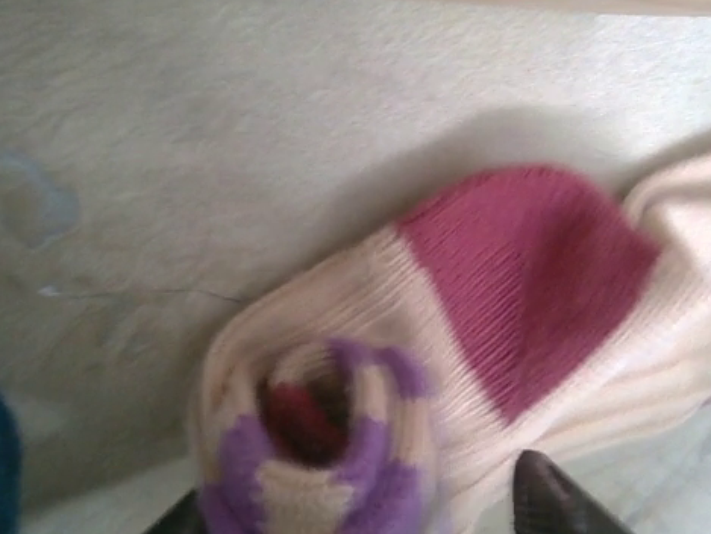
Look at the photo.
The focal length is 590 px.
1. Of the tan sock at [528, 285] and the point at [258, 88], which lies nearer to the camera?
The point at [258, 88]
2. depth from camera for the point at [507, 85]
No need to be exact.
12 centimetres
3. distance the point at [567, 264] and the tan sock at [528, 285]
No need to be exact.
1 centimetre
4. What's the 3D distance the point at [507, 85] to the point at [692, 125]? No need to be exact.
7 centimetres
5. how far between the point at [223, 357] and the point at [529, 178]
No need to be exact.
6 centimetres
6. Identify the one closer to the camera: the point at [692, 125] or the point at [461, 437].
The point at [461, 437]
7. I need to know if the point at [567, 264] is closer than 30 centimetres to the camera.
Yes
